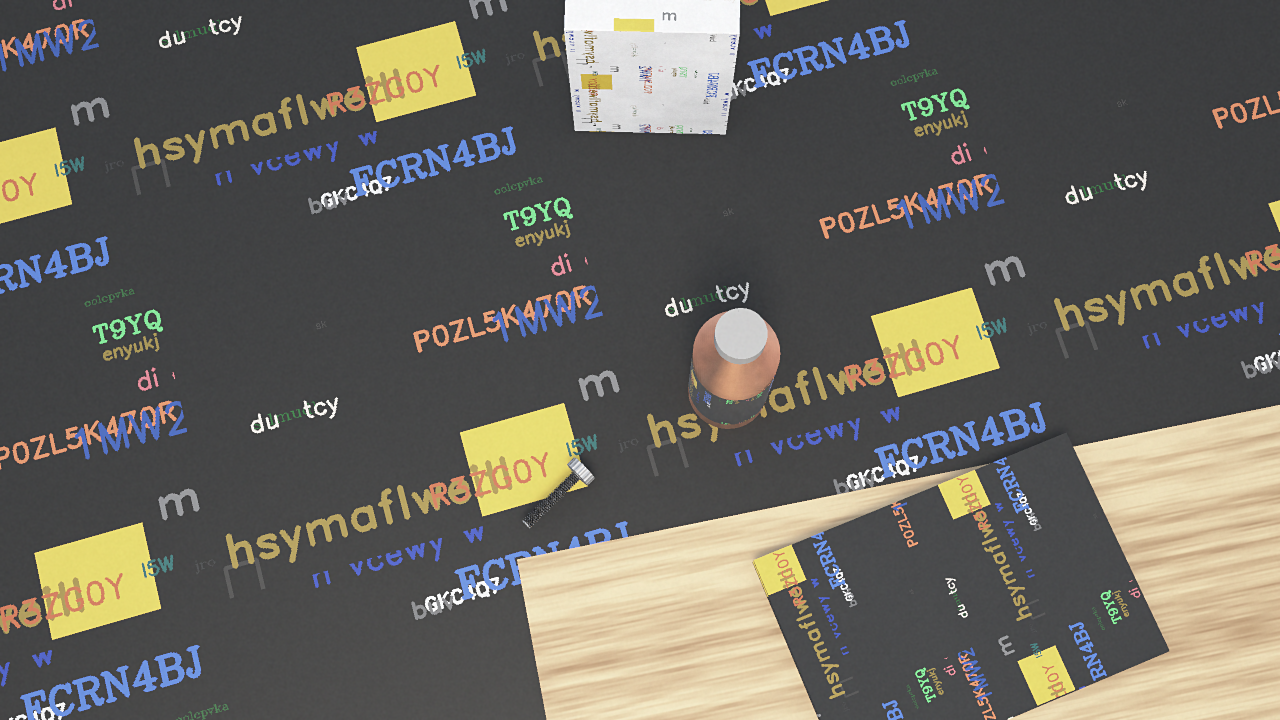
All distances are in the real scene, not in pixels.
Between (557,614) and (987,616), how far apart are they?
0.272m

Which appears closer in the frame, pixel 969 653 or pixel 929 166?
pixel 969 653

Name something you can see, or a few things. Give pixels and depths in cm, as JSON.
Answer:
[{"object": "bolt", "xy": [561, 490], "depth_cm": 104.7}]

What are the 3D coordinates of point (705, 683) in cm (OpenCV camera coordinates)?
(4.1, 20.4, 103.0)

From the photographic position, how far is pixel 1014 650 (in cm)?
102.4

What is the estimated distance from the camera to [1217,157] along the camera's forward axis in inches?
43.80

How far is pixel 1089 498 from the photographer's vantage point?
1.046m

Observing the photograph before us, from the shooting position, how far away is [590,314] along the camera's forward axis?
3.566 ft

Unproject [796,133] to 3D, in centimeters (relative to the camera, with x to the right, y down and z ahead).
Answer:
(10.7, -15.5, 111.7)

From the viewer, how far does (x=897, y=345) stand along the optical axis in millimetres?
1082

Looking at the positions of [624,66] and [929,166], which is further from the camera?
[929,166]

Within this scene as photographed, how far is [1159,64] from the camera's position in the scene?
1.128 meters

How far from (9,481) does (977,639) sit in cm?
63.0

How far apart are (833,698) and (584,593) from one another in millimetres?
170

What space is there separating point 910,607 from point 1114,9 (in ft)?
1.459

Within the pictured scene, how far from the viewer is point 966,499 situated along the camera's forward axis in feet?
3.433

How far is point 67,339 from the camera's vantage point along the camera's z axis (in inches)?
42.64

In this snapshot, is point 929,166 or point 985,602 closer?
point 985,602
